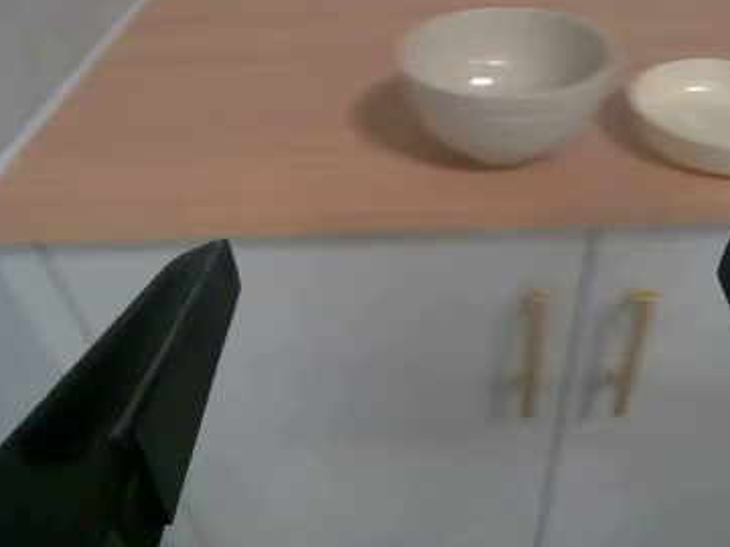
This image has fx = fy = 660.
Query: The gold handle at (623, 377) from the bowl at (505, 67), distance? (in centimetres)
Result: 27.1
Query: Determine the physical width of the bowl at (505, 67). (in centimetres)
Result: 11.9
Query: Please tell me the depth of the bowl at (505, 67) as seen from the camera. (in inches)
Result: 19.3
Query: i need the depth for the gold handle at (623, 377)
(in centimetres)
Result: 55.5
